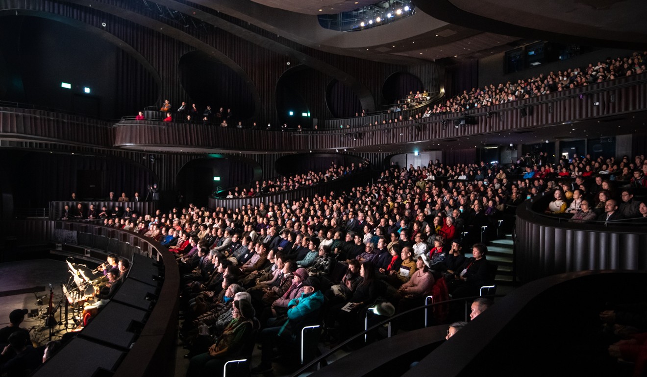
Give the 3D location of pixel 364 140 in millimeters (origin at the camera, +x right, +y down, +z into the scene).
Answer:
(1497, -1766, 14883)

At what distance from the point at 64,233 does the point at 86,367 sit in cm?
1183

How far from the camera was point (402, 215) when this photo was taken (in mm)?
7605

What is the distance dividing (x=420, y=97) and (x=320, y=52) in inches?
168

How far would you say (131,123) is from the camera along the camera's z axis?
509 inches

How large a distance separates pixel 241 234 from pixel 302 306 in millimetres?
5143

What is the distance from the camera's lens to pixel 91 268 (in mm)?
10992

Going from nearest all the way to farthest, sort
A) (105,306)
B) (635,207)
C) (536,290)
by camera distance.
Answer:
(536,290)
(105,306)
(635,207)

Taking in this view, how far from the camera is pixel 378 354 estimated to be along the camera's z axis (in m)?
2.44

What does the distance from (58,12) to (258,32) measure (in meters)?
6.18

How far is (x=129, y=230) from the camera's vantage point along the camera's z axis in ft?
32.4

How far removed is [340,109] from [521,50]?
26.6 feet

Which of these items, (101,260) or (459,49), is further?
(459,49)

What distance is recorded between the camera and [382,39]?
44.0ft

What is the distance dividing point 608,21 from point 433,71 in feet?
29.9

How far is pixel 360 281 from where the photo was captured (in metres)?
4.29

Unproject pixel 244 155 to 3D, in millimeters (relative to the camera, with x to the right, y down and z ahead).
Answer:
(-3372, -1418, 17438)

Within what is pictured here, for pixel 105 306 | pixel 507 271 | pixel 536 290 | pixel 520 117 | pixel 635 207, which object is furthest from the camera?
pixel 520 117

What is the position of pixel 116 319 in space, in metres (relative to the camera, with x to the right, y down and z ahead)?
(-1.38, 0.88, 2.71)

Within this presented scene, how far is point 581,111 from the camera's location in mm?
9156

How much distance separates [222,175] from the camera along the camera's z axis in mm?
18641

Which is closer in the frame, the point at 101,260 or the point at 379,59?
the point at 101,260
